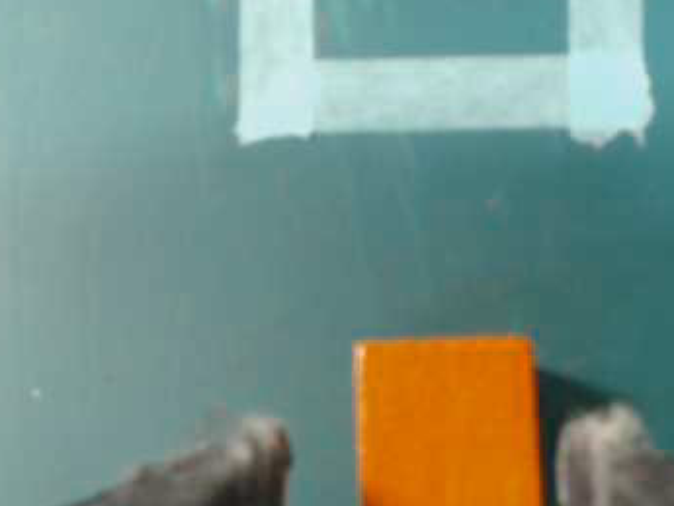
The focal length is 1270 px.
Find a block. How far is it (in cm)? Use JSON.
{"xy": [446, 430], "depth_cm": 17.1}
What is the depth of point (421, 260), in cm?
19.7
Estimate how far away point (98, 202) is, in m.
0.198
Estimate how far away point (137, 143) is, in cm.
19.9
